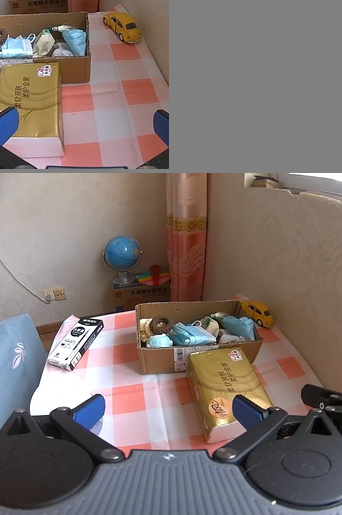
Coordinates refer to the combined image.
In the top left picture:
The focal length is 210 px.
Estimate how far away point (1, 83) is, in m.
0.286
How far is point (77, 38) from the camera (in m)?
0.342
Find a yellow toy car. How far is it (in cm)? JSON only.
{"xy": [123, 26], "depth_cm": 44.8}
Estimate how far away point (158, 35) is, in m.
0.396
